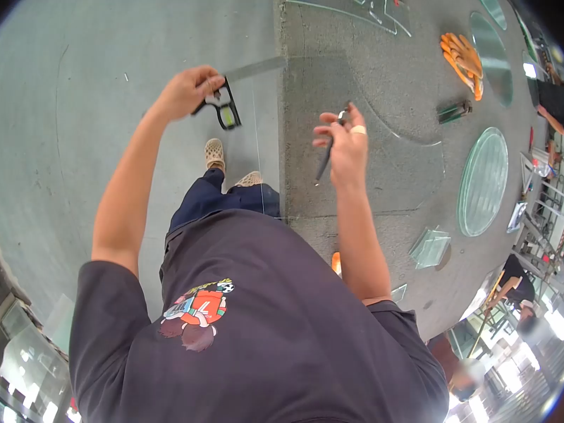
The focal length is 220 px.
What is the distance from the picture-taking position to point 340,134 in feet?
1.068

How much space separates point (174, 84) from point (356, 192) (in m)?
0.336

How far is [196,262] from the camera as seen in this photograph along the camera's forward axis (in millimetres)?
299

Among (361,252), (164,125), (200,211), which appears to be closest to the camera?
(164,125)

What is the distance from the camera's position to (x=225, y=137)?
3.780 ft

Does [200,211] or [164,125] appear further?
[200,211]

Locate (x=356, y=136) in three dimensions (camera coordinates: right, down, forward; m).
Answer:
(0.124, -0.124, 0.329)

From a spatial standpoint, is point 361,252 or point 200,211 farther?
point 200,211

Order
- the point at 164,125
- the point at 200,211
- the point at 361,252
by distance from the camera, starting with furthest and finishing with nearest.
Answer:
the point at 200,211 > the point at 361,252 > the point at 164,125

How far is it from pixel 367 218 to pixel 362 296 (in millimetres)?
142

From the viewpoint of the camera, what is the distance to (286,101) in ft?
1.325

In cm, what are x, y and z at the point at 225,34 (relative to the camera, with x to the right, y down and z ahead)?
(-28.5, -97.9, 86.7)

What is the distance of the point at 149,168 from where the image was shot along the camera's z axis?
0.941 feet

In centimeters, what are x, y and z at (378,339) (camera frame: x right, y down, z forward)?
(11.7, 14.9, 20.7)

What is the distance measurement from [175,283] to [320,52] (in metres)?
0.515

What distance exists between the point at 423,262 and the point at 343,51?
25.89 inches

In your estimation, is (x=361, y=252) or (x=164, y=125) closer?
(x=164, y=125)

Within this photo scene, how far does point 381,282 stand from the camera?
34.8 cm

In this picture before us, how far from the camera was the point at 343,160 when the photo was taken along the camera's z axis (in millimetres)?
318

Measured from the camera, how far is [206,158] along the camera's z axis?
113.3cm

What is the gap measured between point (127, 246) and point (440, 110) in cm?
79.2

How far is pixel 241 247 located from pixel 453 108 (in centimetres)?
71.0

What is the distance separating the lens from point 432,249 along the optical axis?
1.892 feet
